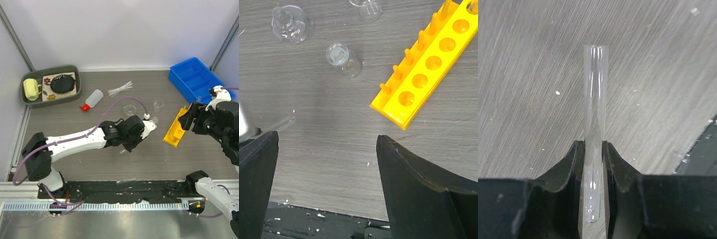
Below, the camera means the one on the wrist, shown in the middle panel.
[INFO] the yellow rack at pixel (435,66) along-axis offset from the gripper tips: 190 millimeters
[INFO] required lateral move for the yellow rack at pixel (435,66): Right
